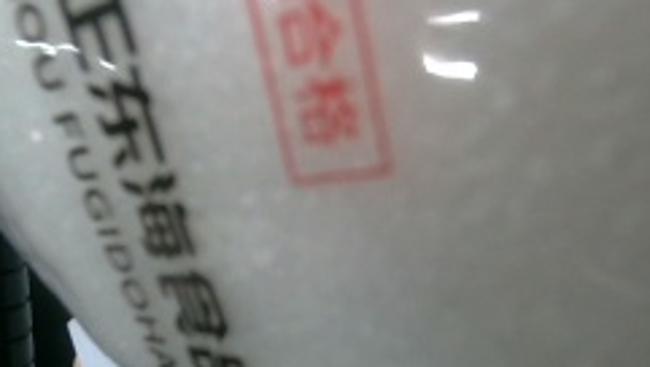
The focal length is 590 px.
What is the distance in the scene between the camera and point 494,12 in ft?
0.15

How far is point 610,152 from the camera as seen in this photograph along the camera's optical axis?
0.04 metres

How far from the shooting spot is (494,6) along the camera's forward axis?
0.04m

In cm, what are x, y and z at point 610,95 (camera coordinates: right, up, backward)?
(2.1, 0.6, -4.3)

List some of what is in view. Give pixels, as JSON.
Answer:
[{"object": "bag", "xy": [516, 203]}]

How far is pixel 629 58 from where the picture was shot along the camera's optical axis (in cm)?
4.2

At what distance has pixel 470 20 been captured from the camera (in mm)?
45

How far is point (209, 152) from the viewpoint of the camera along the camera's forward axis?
0.06 meters

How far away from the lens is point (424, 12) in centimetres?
4.6

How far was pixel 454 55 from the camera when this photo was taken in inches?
1.82
